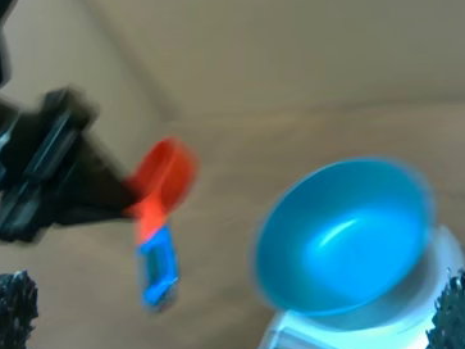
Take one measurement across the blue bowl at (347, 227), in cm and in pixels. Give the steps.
True size ≈ 16.9 cm
Opposite edges: (261, 285), (426, 186)
Size in the image = √((426 − 261)² + (285 − 186)²) = 192 px
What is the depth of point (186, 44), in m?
0.847
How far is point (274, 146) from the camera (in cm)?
73.5
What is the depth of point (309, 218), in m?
0.448
